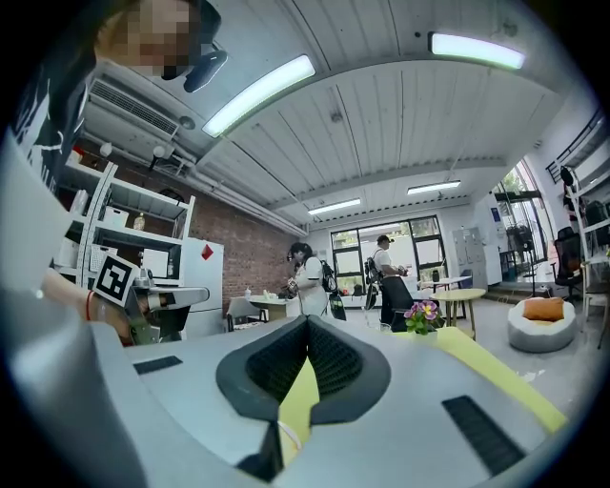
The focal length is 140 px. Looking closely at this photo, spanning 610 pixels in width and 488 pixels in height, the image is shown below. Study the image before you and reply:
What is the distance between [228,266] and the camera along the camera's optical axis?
253.5 centimetres

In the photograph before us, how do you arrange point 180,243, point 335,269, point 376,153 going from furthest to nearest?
point 335,269
point 376,153
point 180,243

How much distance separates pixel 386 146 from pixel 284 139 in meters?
1.589

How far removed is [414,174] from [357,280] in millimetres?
3331

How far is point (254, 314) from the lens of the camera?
195.4 centimetres

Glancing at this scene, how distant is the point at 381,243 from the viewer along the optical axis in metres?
2.335

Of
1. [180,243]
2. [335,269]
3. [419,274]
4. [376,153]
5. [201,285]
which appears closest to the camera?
[180,243]

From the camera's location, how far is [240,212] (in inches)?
116.69

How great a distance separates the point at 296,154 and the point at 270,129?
60.7cm

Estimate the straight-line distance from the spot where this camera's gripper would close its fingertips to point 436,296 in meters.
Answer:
1.907

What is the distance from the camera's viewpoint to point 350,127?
5.238ft

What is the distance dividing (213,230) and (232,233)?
16.02 inches

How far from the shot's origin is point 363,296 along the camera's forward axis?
4110mm

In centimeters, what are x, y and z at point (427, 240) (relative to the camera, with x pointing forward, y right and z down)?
(355.2, 353.3, -13.0)

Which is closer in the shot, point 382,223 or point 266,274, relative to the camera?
point 266,274

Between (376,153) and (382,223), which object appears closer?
(376,153)

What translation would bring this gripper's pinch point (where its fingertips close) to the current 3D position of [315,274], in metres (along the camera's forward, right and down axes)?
(1.463, 0.082, 0.280)

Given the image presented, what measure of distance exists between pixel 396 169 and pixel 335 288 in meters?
2.510

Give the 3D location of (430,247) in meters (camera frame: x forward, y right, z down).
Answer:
(3.491, 3.592, 0.068)

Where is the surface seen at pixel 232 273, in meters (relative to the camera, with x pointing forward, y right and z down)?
(2.603, -1.495, 0.551)

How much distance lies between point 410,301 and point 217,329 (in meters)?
2.423

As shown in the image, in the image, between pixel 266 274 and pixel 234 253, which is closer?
pixel 234 253

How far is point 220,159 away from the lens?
1.979 metres

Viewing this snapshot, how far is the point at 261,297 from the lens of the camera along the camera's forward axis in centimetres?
242.3

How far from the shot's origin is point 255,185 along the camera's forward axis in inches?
109.95

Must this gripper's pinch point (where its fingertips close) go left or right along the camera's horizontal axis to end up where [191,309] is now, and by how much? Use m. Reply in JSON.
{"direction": "left", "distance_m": 1.319}

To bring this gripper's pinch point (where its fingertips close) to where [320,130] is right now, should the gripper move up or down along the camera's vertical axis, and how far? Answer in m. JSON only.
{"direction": "up", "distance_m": 1.629}
